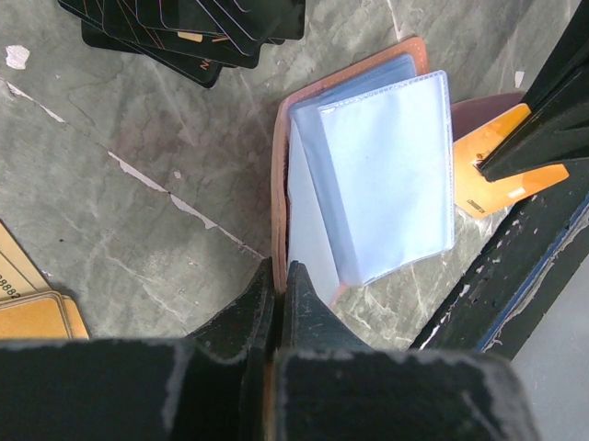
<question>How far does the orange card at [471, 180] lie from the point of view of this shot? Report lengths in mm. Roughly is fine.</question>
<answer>Approximately 200 mm</answer>
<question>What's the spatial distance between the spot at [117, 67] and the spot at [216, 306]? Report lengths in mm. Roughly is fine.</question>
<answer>Approximately 107 mm</answer>
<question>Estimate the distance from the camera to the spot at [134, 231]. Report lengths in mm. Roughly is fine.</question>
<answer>Approximately 156 mm</answer>
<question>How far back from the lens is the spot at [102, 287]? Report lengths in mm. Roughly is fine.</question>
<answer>Approximately 157 mm</answer>
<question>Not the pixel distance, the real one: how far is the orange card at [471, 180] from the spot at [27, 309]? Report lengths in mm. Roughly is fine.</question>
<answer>Approximately 200 mm</answer>
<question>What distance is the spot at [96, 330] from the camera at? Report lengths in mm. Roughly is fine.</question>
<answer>Approximately 162 mm</answer>
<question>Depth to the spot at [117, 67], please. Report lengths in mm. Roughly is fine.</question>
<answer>Approximately 135 mm</answer>
